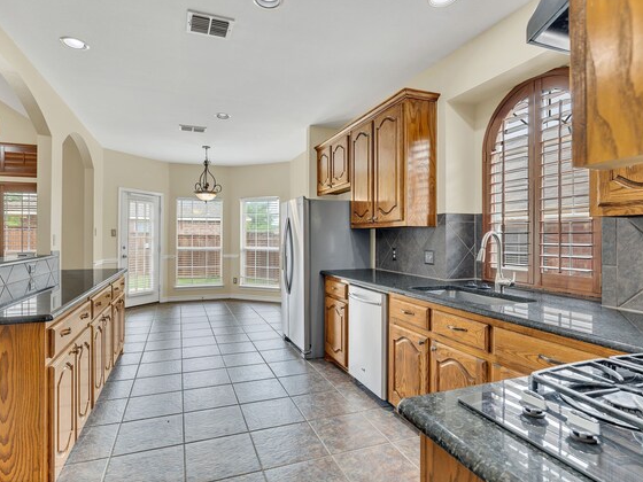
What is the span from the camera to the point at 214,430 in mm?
2415

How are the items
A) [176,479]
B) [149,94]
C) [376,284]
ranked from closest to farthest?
[176,479], [376,284], [149,94]

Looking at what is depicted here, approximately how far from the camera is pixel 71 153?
16.1 feet

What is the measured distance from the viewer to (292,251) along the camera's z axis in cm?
413

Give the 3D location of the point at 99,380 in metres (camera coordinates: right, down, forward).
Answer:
(-1.67, 1.04, 2.73)

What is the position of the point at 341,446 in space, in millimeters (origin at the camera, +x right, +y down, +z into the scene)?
(118, 1240, 2254)

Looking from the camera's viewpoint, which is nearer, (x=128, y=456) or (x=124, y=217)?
(x=128, y=456)

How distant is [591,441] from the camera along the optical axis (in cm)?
60

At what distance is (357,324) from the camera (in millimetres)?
3148

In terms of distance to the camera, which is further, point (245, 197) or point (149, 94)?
point (245, 197)

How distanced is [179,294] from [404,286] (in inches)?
212

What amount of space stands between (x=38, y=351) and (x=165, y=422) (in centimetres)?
115

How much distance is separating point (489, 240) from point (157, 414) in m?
2.77

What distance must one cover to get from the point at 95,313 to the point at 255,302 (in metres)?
4.37

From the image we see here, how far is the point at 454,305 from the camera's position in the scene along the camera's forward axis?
7.02 ft

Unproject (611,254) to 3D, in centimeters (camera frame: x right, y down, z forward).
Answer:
(151, 7, 200)

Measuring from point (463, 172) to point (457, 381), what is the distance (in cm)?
165

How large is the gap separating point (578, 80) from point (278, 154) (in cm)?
599

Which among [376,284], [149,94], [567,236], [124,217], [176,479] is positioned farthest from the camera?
[124,217]

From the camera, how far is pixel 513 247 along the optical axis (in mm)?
2746

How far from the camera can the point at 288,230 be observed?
423 cm

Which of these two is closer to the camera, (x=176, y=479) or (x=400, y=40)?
(x=176, y=479)

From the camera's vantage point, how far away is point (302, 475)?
1.98 m
